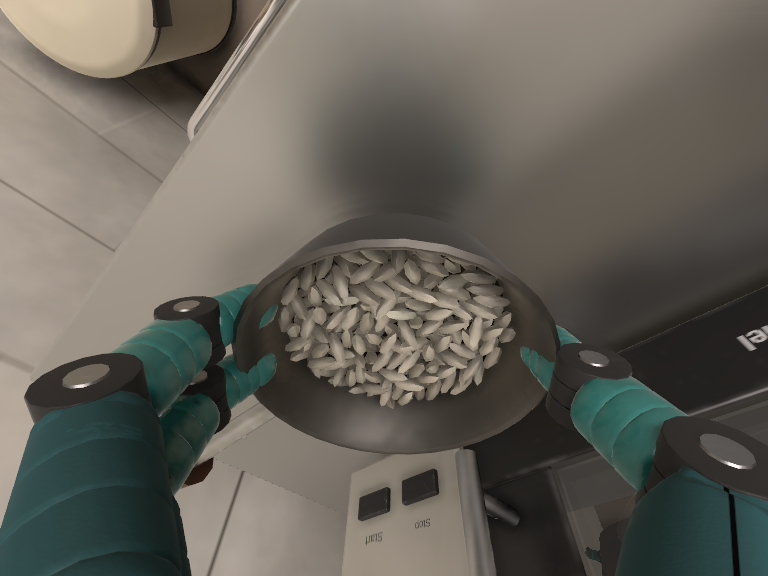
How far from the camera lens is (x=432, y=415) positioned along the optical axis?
149 millimetres

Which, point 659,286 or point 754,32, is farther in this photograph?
point 659,286

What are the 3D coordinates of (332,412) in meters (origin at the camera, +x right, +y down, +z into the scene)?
(-0.021, 0.050, 0.146)

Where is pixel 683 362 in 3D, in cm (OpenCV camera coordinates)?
(15.2, 3.8, 18.5)

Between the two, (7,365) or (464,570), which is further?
(7,365)

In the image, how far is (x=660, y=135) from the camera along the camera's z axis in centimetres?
15.3

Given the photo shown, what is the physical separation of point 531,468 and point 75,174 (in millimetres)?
711

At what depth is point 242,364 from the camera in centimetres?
11.5

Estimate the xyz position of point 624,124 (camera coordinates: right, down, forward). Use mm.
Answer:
(99, -67, 150)

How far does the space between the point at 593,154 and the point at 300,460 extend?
1.066ft

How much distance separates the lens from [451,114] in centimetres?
15.0

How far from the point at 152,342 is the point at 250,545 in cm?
50.2

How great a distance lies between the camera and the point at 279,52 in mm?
139

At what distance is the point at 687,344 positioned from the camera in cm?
18.9

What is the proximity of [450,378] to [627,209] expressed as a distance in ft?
0.391

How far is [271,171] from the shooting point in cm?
16.7

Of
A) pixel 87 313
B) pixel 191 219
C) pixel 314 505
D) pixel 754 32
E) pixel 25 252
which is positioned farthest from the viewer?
pixel 314 505

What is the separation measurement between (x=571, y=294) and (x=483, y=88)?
123mm

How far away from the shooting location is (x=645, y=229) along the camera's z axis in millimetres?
180

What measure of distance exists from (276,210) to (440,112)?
0.290 feet

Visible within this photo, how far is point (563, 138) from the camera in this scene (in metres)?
0.155

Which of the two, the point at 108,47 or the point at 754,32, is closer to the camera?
the point at 754,32

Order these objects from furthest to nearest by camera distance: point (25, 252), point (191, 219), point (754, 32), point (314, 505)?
1. point (314, 505)
2. point (25, 252)
3. point (191, 219)
4. point (754, 32)
